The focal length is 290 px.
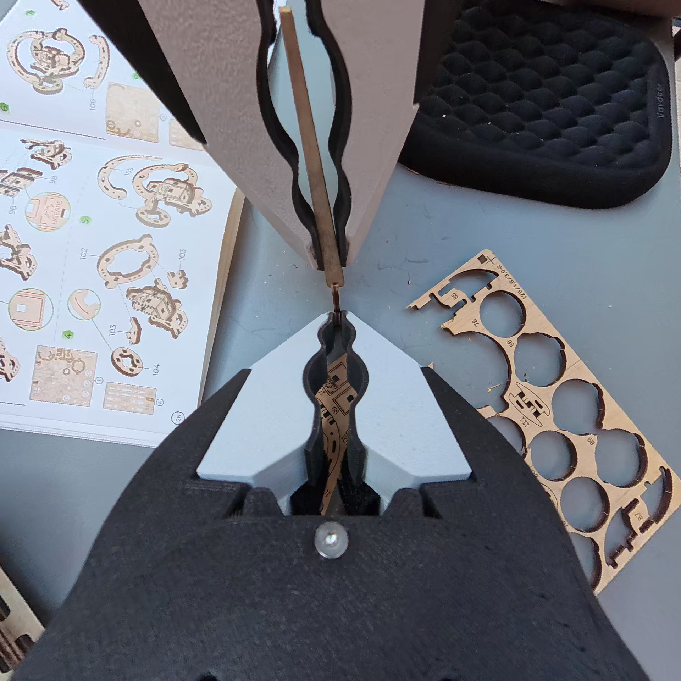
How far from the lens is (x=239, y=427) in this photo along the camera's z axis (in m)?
0.08

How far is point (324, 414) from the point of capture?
0.15 meters

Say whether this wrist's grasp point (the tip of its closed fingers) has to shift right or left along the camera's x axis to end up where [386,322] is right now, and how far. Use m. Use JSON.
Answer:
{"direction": "right", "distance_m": 0.026}

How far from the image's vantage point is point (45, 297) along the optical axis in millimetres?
136

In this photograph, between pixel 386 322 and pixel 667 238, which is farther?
pixel 667 238

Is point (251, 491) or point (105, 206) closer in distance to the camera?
point (251, 491)

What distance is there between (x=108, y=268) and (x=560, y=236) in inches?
9.88

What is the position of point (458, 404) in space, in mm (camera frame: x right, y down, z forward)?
(34, 18, 82)

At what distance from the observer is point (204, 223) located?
0.14 metres

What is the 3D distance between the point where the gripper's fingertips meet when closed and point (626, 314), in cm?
17.1

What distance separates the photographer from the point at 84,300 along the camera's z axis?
137 millimetres

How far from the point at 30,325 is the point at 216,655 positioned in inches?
6.69

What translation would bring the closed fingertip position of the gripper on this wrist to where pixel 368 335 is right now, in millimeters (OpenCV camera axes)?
(12, 12, -40)

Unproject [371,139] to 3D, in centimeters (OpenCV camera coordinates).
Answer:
(1.0, -6.1, 8.7)

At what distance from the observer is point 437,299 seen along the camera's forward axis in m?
0.16

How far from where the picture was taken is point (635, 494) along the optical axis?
5.81 inches

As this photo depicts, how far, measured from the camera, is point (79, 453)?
136 mm

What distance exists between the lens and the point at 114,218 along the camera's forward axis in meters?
0.14

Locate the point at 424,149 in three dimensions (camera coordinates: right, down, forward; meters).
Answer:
(0.047, -0.108, 0.162)

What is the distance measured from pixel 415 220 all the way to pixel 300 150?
0.08 m

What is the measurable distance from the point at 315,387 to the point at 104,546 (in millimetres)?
65

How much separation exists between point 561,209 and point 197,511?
9.25 inches

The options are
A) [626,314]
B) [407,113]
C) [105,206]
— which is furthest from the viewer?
[626,314]

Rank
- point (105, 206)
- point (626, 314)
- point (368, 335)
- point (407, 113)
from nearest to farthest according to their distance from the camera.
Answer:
point (407, 113) < point (368, 335) < point (105, 206) < point (626, 314)

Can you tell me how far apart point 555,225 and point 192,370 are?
0.23 metres

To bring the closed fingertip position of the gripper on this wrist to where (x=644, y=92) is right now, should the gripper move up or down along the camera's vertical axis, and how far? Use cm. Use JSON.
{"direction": "up", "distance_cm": 13.8}

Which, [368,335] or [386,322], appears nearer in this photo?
[368,335]
